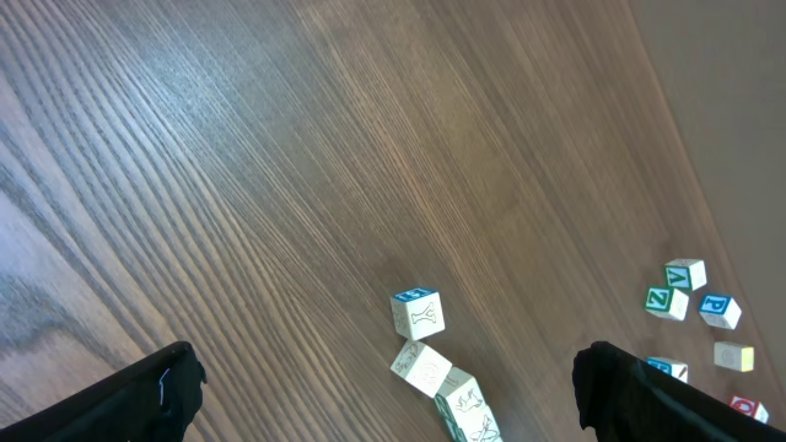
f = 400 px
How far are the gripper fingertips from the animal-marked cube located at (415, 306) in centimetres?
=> About 20 cm.
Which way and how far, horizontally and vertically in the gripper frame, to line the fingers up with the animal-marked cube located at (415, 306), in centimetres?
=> 2 cm to the right and 11 cm down.
